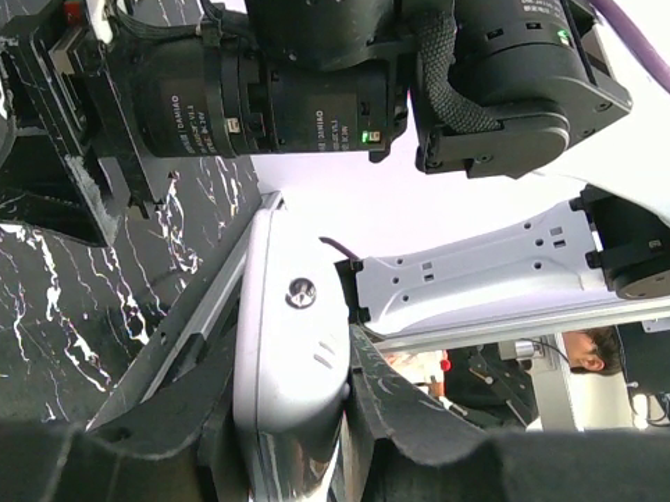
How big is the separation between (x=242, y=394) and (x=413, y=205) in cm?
74.5

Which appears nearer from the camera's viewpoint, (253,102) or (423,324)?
(253,102)

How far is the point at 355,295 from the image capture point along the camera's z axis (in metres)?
0.491

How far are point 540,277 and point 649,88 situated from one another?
0.199 meters

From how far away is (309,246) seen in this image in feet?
0.334

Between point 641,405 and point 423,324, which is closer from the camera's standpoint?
point 423,324

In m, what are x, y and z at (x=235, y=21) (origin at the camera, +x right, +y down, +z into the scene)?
(-0.041, -0.094, 0.221)

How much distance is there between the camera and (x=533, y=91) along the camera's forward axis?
8.19 inches

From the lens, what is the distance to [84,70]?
0.635 feet

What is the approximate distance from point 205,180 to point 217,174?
0.132ft

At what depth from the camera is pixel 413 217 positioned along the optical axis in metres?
0.826

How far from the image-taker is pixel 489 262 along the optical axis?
444 millimetres

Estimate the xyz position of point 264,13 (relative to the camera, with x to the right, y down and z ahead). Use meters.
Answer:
(-0.023, -0.078, 0.178)

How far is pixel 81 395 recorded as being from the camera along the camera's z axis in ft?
1.044

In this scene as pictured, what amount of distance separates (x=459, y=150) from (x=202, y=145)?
0.353ft

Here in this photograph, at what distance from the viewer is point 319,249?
0.103 meters

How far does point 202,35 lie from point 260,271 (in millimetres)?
158

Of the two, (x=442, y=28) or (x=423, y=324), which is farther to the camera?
(x=423, y=324)

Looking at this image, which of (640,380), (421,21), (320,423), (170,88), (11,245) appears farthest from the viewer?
(640,380)

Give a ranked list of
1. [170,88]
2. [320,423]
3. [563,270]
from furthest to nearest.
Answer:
[563,270]
[170,88]
[320,423]

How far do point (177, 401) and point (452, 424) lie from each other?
0.143 ft

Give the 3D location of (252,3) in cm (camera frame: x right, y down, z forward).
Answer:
(-2.7, -8.2, 17.9)

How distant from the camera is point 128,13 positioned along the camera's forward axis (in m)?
0.217
